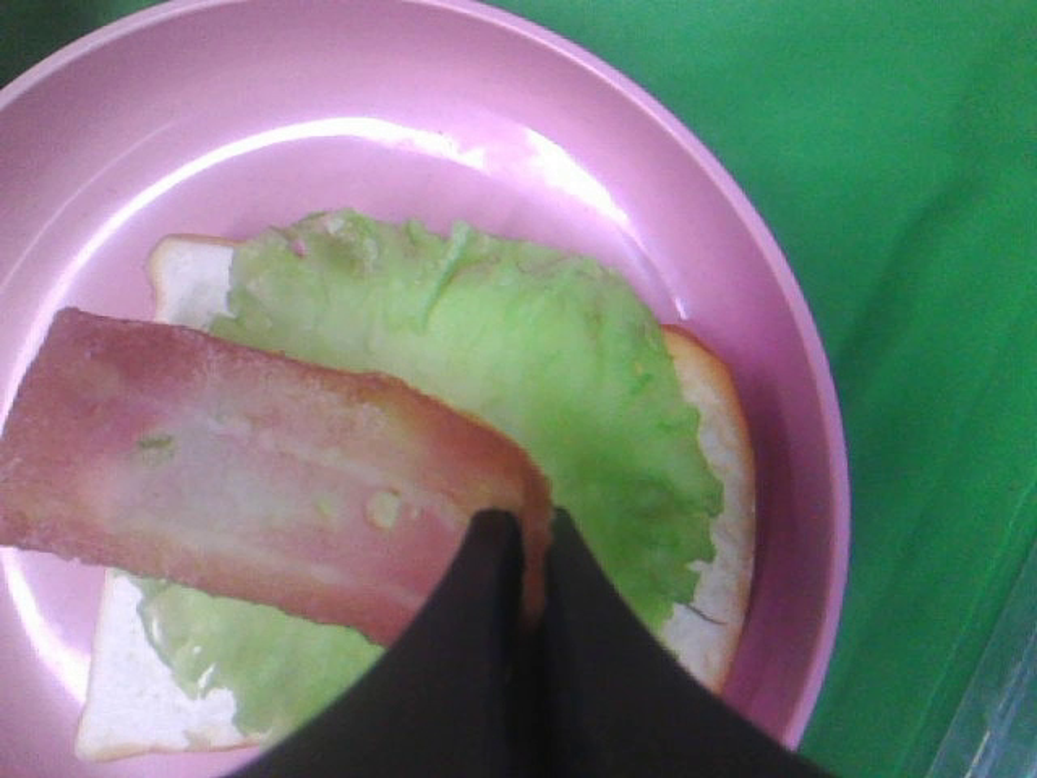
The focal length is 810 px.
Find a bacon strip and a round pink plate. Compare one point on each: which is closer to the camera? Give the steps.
Bacon strip: at (182, 454), depth ~ 12.1 cm
Round pink plate: at (217, 117), depth ~ 18.7 cm
Depths: 12.1 < 18.7
Closer to the camera: bacon strip
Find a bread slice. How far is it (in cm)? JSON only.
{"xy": [138, 712], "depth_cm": 16.6}
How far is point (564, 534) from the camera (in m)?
0.108
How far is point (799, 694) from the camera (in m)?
0.155
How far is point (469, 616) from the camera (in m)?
0.086
